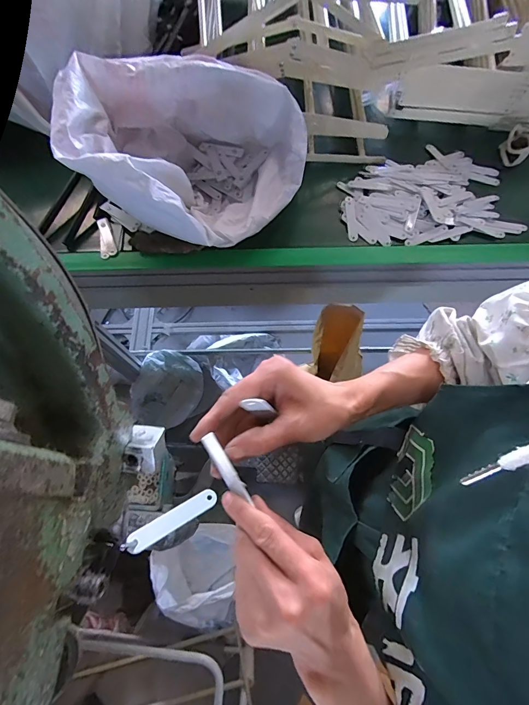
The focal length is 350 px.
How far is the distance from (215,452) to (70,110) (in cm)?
54.6

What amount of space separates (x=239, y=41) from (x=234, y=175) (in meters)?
0.253

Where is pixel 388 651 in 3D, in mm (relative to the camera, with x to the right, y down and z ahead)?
(92, 222, 257)

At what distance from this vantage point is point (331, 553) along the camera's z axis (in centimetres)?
41.9

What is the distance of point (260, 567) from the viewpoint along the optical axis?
0.224m

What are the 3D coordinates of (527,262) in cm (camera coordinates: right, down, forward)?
(49.7, -17.0, 65.6)

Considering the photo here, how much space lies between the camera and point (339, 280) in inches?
27.98

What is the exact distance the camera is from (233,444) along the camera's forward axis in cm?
25.7

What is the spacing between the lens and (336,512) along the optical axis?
1.452 ft

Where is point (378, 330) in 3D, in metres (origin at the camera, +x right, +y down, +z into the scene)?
(0.453, -0.086, 1.381)

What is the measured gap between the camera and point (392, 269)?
26.62 inches

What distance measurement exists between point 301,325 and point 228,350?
1.009ft

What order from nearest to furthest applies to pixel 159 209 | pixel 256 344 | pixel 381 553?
pixel 381 553 < pixel 159 209 < pixel 256 344

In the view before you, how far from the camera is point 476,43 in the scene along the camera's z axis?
24.63 inches

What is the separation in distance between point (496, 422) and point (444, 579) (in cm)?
10.0

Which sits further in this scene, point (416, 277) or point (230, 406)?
point (416, 277)

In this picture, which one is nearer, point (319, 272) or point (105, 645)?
point (319, 272)

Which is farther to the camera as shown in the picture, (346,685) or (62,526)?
(346,685)

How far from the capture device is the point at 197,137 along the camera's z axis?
73.2 centimetres

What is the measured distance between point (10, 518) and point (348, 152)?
33.45 inches

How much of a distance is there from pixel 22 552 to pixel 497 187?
933 mm

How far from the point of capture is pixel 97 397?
0.542ft

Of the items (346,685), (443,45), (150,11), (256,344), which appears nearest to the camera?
(346,685)
